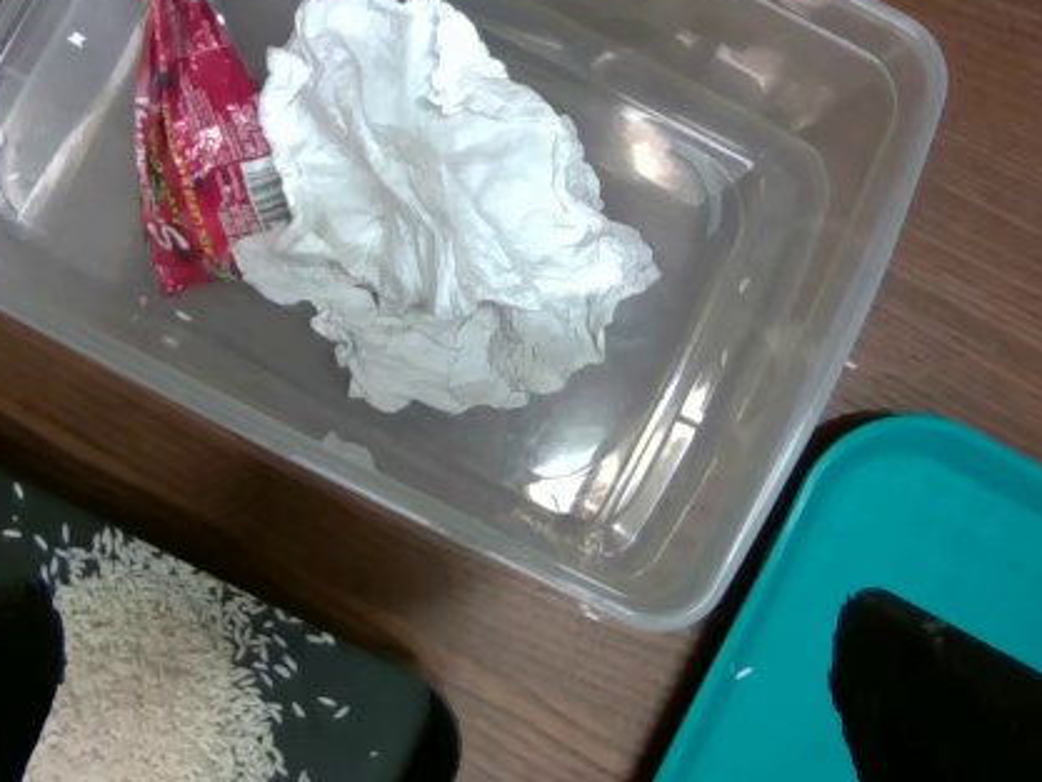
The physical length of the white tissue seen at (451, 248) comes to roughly 16.4 cm.
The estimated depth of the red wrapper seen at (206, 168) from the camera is 29.7 cm.
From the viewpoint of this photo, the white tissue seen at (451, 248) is 28.8 cm away.
